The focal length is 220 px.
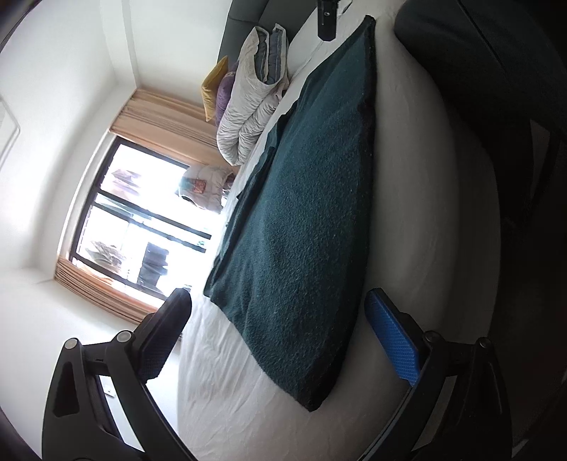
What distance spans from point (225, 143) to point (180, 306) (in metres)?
1.497

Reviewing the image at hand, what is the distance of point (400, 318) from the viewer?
77mm

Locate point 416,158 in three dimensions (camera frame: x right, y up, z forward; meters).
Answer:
(0.086, 0.048, 0.114)

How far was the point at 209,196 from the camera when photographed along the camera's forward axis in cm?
224.6

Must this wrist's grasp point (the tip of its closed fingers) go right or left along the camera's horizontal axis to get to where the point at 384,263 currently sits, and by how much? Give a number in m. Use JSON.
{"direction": "right", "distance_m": 0.061}

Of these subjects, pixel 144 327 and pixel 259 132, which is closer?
pixel 144 327

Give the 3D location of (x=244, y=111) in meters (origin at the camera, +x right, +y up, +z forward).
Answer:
(-0.197, 0.684, 1.073)

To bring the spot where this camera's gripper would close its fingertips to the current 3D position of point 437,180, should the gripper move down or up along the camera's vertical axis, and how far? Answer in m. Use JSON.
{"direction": "up", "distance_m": 0.066}

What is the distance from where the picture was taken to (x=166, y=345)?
0.074m

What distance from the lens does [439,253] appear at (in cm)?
8.9

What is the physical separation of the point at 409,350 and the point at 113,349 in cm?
10.5

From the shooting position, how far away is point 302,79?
0.697 metres

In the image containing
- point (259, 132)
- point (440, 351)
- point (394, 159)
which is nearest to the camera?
point (440, 351)

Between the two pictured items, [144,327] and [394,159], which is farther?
[394,159]

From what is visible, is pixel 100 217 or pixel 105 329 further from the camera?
pixel 100 217

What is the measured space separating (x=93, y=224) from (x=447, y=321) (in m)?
3.416

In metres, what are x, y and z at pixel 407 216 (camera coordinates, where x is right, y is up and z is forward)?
(0.073, 0.010, 0.110)

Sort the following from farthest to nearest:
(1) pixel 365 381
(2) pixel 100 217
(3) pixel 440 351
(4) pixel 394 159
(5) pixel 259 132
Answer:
(2) pixel 100 217 → (5) pixel 259 132 → (4) pixel 394 159 → (1) pixel 365 381 → (3) pixel 440 351

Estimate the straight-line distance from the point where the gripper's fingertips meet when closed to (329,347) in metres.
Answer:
0.046

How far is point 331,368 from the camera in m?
0.108

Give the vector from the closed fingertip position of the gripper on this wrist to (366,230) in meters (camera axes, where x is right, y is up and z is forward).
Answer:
(0.057, 0.037, 0.005)

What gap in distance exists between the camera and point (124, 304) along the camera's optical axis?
1905 millimetres

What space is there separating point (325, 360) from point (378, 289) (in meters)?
0.052

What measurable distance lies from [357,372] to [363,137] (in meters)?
0.174

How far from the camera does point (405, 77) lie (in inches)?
5.30

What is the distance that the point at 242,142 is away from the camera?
136.7cm

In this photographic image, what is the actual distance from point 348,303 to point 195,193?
92.21 inches
